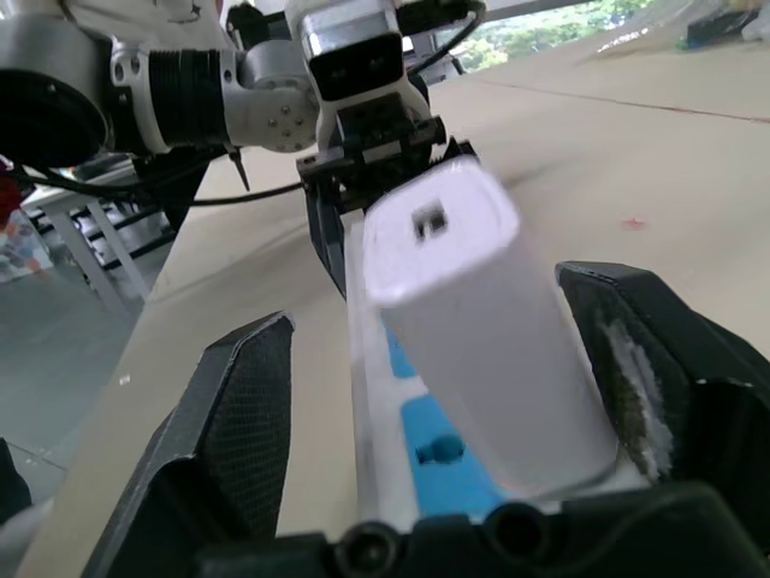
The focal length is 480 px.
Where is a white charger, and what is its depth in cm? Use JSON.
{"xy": [455, 279], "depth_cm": 7.5}
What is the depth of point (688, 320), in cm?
6.4
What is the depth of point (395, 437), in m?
0.10
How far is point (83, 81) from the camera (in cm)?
25.9
